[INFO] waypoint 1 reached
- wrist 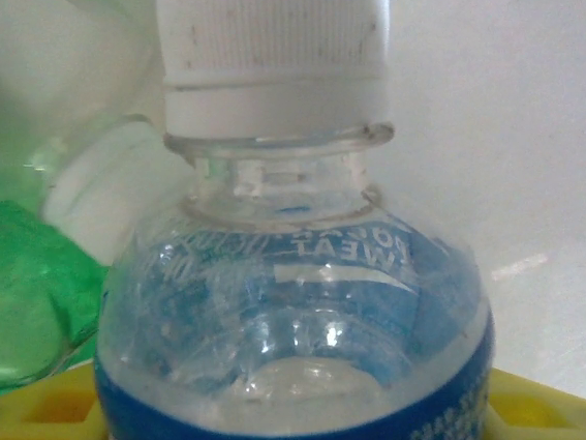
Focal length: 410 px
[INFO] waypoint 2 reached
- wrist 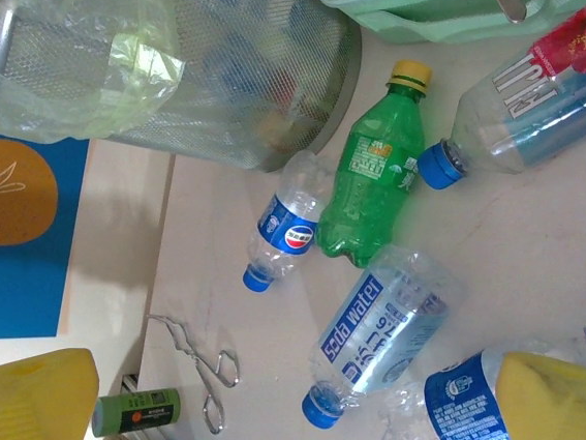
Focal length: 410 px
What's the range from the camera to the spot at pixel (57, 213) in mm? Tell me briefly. Around 657mm.
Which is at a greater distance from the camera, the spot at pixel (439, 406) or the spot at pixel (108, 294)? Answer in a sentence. The spot at pixel (108, 294) is farther.
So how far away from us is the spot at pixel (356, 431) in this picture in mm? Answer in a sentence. I'd say 341mm.
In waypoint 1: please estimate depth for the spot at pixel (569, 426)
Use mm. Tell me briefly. Around 63mm.
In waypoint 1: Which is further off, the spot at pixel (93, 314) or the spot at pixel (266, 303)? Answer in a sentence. The spot at pixel (93, 314) is farther.
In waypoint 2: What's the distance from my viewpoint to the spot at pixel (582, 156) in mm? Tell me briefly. Approximately 247mm.
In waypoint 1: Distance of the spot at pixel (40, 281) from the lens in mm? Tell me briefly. Approximately 95mm.
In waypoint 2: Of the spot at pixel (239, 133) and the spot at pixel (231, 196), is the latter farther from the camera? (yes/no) yes
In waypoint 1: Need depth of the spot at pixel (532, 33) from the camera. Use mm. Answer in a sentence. It's about 95mm away.
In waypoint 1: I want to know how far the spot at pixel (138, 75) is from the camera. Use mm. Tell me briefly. About 114mm.
